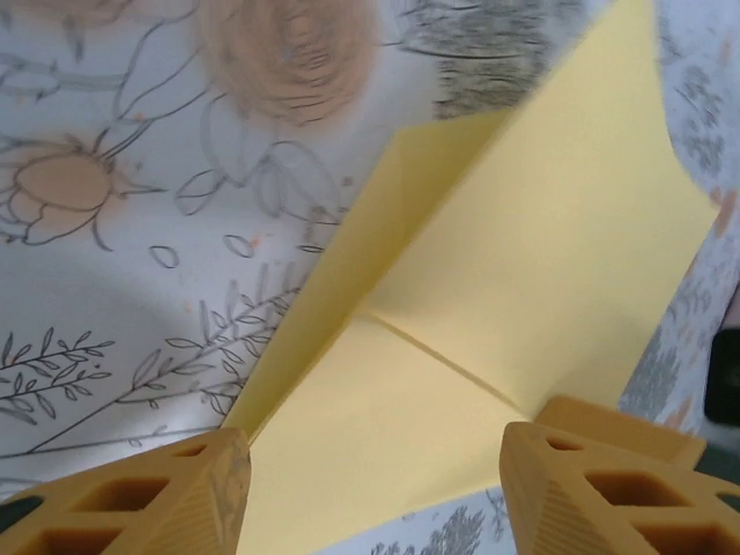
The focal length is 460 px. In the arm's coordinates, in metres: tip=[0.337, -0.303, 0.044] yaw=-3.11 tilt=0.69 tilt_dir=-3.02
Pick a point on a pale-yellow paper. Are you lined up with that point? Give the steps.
Pale-yellow paper: pixel (368, 407)
Spot straight below the gripper: (295, 380)
Gap right in the picture ≈ 0.020 m
Gap up in the picture ≈ -0.016 m
Picture right, in the arm's axes = (cos(yaw), sin(yaw)) = (cos(-3.11), sin(-3.11)) = (-1.000, -0.032)
Picture up, in the arm's axes = (-sin(yaw), cos(yaw)) = (0.032, -1.000)
Move = gap right * picture right + gap up * picture up = 0.020 * (-1.000, -0.032) + (-0.016) * (0.032, -1.000) = (-0.021, 0.015) m
New position = tip + move = (0.337, -0.303) + (-0.021, 0.015) = (0.316, -0.288) m
Distance to move = sqrt((-0.021)^2 + 0.015^2) = 0.026 m
Lined up (within 0.02 m)? 0.026 >= 0.02, so no
